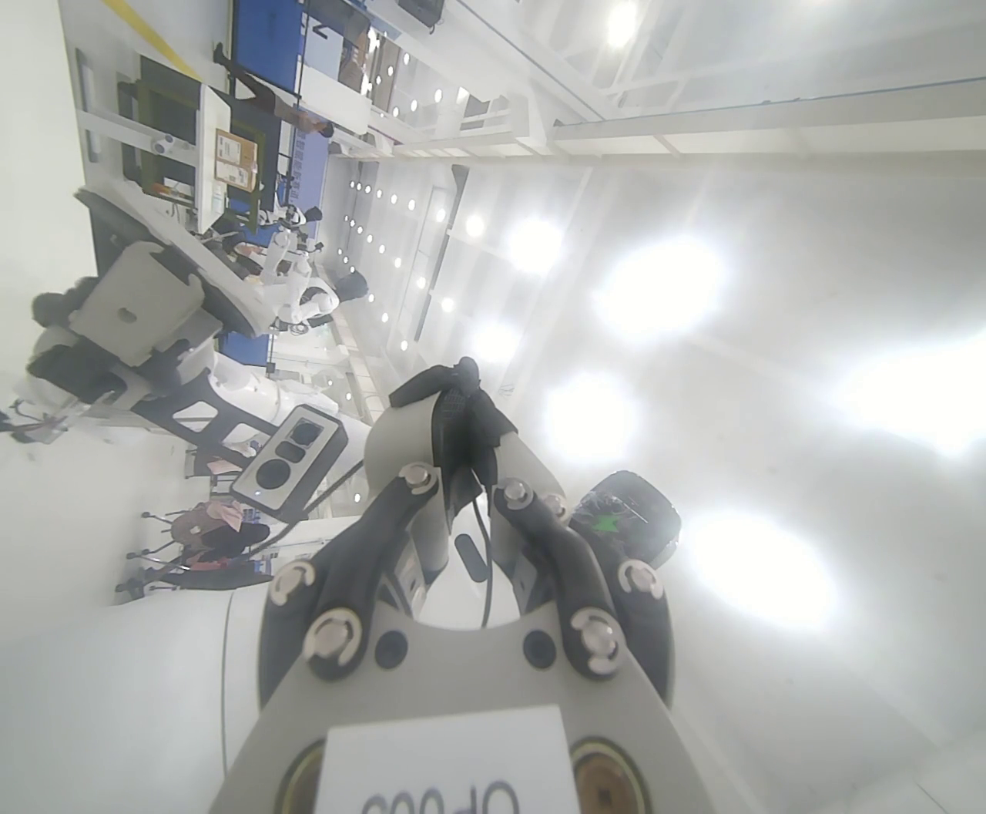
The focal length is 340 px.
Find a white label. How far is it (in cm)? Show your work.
Location: (504, 761)
Edges: (323, 760), (569, 760)
Size in pixels = 569 - 323 = 246 px
Real size ~ 3.6 cm
Distance from the camera = focal length * real size / size in pixels = 340 * 3.6 / 246 = 5.0 cm
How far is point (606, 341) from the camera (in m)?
2.86
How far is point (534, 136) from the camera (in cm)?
275.2
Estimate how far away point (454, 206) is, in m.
5.14
